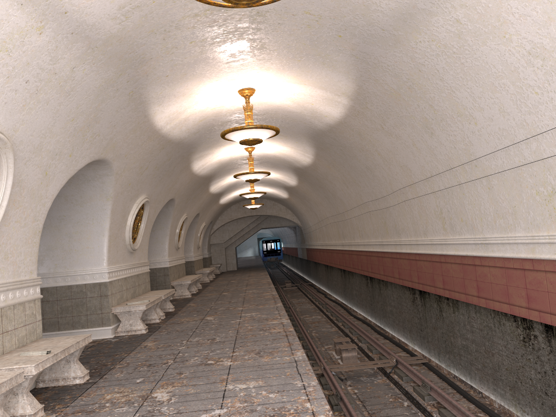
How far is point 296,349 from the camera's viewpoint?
20.3 feet

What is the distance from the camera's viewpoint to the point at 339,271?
18.1 meters

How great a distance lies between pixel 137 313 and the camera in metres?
8.58

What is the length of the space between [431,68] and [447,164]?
1673 millimetres

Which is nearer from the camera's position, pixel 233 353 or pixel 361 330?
pixel 233 353

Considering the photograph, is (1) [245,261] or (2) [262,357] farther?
(1) [245,261]

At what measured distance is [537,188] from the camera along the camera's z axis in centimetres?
487

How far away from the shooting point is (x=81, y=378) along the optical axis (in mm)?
5446

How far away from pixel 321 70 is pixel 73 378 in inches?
203

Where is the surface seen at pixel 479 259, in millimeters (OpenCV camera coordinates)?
(2677, 674, 6390)

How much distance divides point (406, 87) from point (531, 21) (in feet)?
7.79

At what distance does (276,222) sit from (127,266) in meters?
20.2

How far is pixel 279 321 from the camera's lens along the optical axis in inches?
337

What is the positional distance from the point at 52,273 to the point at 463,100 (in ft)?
23.5

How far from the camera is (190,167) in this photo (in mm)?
12209

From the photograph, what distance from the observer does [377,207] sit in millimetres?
10864

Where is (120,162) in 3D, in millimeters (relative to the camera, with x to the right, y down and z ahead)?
(-2559, -756, 7839)

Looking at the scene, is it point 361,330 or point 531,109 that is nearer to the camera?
point 531,109

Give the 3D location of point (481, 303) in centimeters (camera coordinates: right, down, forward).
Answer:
(273, 127, 644)

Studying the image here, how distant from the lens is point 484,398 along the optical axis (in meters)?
6.69

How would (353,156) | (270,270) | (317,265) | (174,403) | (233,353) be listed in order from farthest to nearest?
(270,270) > (317,265) > (353,156) > (233,353) > (174,403)

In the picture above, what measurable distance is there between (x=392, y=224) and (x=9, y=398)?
770cm

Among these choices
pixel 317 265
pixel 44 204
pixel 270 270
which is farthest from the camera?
pixel 270 270
